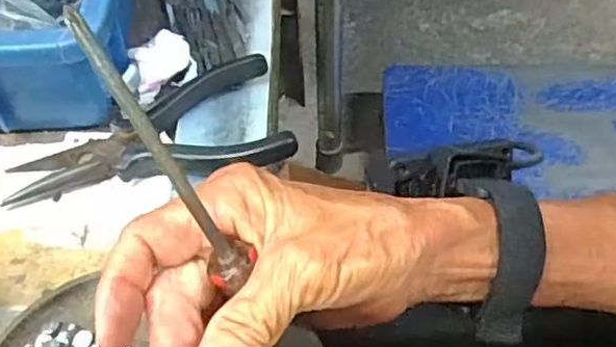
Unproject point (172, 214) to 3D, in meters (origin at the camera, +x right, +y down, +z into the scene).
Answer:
(-0.048, 0.014, 0.230)

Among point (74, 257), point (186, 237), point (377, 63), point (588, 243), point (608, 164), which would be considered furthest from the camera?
point (377, 63)

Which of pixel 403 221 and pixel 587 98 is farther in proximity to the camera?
pixel 587 98

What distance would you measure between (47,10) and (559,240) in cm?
30.4

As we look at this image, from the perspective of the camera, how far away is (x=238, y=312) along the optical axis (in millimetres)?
220

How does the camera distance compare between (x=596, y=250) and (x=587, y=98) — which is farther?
(x=587, y=98)

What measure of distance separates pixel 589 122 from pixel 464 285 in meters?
0.939

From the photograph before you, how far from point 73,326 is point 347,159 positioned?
84.6 centimetres

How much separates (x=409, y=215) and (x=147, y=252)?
9.5cm

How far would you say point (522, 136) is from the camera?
1078 millimetres

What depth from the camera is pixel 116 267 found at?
22.1 centimetres

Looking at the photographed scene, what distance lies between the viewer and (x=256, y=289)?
222 mm

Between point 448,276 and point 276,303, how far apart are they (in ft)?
0.257

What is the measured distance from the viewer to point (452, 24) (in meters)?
1.465

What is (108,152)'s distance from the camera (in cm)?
35.2

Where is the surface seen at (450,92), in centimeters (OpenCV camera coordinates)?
(24.8, -14.1, 115.2)

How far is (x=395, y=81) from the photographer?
1158mm

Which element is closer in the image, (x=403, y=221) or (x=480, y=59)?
(x=403, y=221)

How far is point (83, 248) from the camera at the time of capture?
329 millimetres

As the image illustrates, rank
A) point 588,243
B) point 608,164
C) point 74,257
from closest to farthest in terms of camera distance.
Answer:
point 588,243, point 74,257, point 608,164

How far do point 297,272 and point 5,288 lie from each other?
17.6cm

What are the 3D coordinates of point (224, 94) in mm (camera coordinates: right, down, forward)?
(-49, -47, 385)

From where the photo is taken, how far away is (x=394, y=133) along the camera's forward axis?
108.2cm
